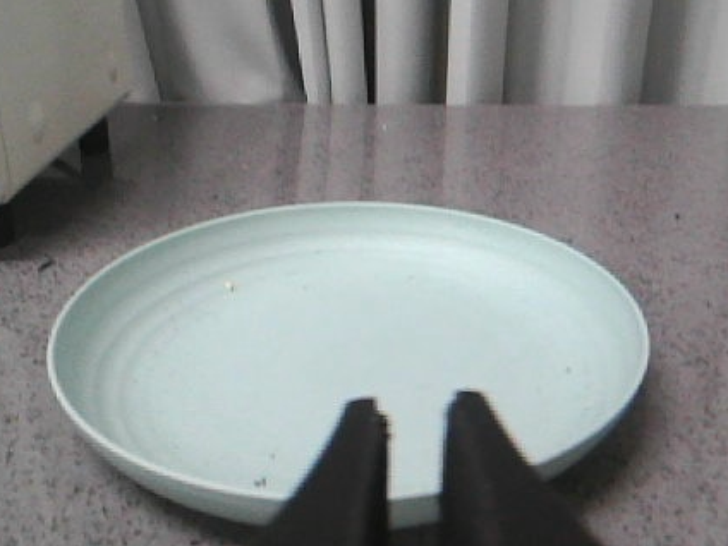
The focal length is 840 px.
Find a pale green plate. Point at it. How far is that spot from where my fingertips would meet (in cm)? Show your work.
Where the fingertips would meet: at (427, 455), depth ≈ 11.7 cm
Pale green plate: at (212, 356), depth ≈ 30.6 cm
Forward = object depth − fingertip depth = 30.6 − 11.7 = 18.9 cm
Right of the fingertips ≈ -7.7 cm
Down from the fingertips ≈ 1.5 cm
Total distance = √(forward² + right² + down²) = √(18.9² + (-7.7)² + 1.5²) = 20.5 cm
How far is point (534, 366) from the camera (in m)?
0.305
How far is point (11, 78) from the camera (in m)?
0.371
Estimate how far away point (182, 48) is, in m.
0.685
